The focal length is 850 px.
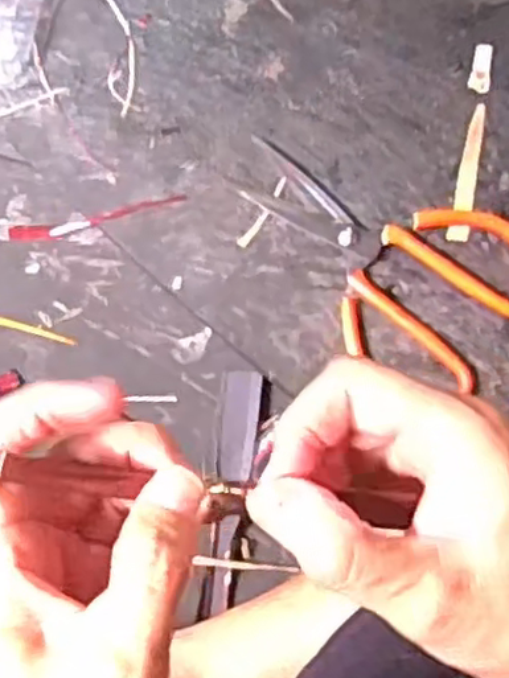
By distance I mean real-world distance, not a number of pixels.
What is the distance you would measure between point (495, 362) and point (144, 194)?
0.263 meters

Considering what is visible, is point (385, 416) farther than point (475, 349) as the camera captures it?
No

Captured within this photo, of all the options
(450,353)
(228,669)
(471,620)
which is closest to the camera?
(471,620)

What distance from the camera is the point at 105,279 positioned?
0.602 meters

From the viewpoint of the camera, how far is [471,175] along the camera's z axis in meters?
0.605

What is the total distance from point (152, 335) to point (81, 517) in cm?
32.4

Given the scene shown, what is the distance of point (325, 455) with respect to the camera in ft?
0.886

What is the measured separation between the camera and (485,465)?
25.6 cm

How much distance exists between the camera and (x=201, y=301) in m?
0.596

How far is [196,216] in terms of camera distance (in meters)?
0.597

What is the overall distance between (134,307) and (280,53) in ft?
0.684

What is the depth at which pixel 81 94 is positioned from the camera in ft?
2.027

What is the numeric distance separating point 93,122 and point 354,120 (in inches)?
7.23

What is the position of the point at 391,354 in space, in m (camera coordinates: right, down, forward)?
(0.092, 0.011, 0.582)

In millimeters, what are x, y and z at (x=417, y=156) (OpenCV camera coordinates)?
(110, -124, 605)

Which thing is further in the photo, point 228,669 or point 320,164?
point 320,164

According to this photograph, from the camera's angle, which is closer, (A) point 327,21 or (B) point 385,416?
(B) point 385,416

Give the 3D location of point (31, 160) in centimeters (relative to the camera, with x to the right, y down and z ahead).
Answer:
(-16.0, -12.8, 61.1)

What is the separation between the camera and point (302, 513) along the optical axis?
0.252 metres

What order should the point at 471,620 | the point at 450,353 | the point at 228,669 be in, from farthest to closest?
1. the point at 450,353
2. the point at 228,669
3. the point at 471,620

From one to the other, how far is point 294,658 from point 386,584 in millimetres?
295

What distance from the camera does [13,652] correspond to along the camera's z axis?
23.8 centimetres

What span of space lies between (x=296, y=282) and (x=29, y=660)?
0.394 meters
